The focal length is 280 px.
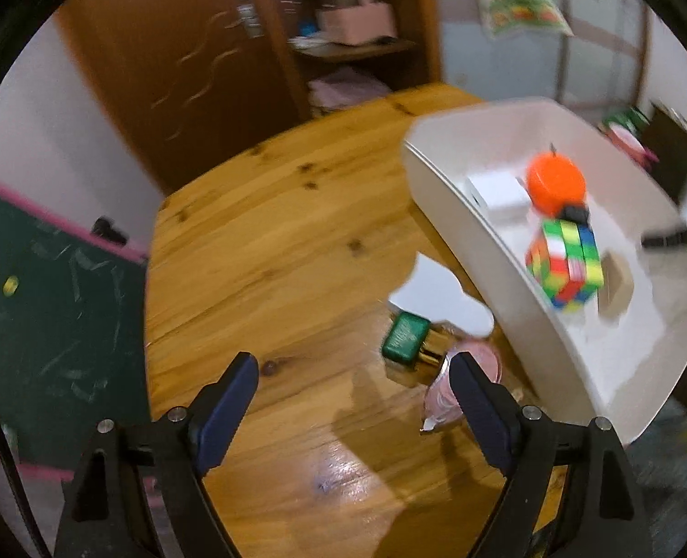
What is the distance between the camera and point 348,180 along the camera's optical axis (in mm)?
344

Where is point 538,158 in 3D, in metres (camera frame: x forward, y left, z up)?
(0.232, -0.215, 0.134)

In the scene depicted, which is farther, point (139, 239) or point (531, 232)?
point (139, 239)

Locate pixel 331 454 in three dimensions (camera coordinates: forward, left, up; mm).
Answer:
(185, 10, -135)

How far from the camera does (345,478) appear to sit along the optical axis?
0.565 ft

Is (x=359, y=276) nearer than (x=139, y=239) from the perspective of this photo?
Yes

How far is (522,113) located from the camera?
245 mm

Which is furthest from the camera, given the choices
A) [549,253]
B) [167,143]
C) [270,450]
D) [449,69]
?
[167,143]

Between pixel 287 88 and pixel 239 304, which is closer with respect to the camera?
pixel 239 304

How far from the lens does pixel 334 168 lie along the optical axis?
0.365 metres

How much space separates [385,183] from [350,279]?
0.453 ft

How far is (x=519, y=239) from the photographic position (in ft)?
0.788

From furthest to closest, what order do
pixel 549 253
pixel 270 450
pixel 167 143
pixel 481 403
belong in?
pixel 167 143
pixel 270 450
pixel 549 253
pixel 481 403

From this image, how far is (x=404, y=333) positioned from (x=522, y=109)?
1.000 ft

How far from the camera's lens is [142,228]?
0.977 m

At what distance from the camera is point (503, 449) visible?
58 mm

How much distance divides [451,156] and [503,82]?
0.915 m

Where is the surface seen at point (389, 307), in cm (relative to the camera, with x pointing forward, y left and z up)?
(24.0, -4.0, -2.5)

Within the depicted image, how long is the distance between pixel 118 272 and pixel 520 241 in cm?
69.7

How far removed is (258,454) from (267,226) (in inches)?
9.99

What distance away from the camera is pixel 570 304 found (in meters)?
0.180

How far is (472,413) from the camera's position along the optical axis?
0.273 ft

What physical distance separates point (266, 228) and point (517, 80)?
1.147 metres
